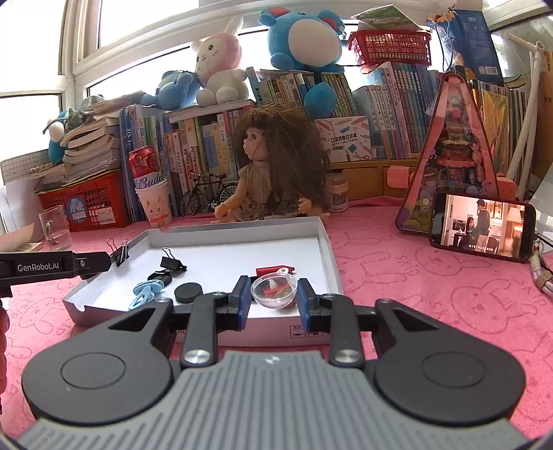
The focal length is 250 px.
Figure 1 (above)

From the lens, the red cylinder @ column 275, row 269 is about 11.9 in away.
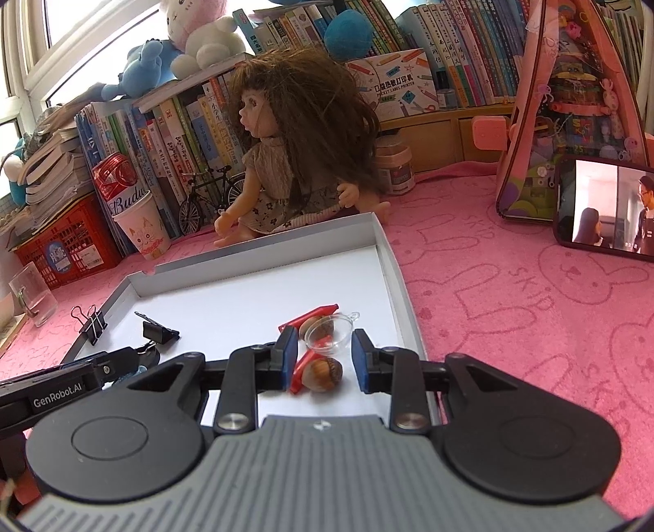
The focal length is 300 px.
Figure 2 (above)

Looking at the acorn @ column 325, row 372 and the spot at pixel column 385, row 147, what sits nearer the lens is the acorn @ column 325, row 372.
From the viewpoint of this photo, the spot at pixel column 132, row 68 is 15.1 in away.
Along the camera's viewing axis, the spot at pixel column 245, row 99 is 12.5 in out.
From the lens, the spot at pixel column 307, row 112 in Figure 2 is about 11.1 in away.
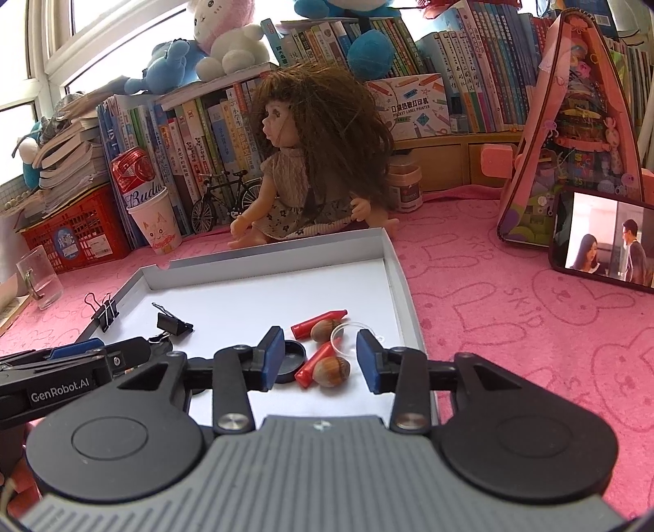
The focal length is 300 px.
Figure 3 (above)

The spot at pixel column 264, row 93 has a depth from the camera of 12.8 in.
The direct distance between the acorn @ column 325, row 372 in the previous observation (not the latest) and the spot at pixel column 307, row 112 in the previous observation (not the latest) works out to 9.6 in.
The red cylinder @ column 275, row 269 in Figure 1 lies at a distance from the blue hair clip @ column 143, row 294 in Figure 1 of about 6.2 in.
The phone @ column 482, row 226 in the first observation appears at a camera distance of 10.5 in.
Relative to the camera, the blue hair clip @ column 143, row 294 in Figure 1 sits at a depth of 10.2 in.
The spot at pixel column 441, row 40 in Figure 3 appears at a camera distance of 13.7 in.
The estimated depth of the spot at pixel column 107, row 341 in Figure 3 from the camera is 10.0 in.
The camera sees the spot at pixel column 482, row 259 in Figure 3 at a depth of 10.9 in.
